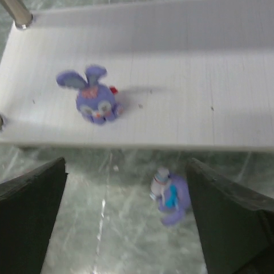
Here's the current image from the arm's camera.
[INFO] the purple rabbit-eared toy located at (92, 99) axial distance ahead of gripper (mm): 69
[INFO] required lateral move for the purple rabbit-eared toy located at (92, 99): left
